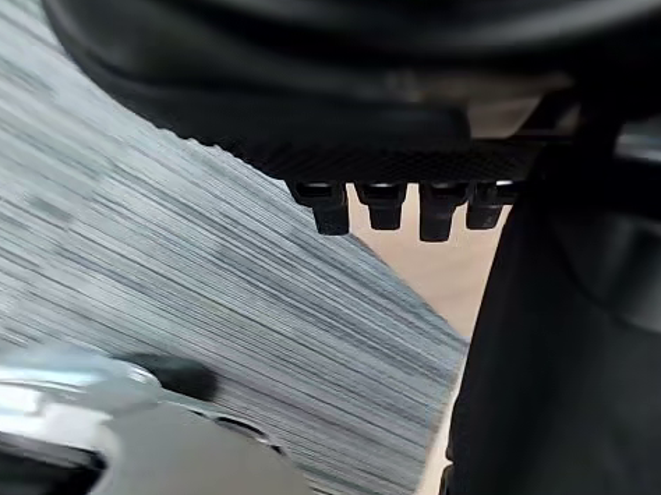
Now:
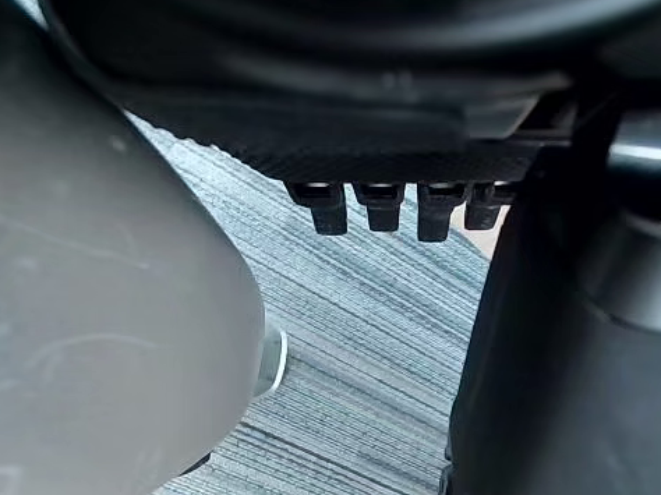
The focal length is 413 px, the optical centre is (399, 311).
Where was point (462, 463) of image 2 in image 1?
on the gripper
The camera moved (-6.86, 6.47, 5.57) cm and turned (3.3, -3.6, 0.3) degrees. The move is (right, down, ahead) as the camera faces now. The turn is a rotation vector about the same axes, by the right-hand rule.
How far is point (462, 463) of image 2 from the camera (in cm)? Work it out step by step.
Match in image 1: it moves with the camera, so can't triangulate
Depth by eye ≈ 6.5 cm
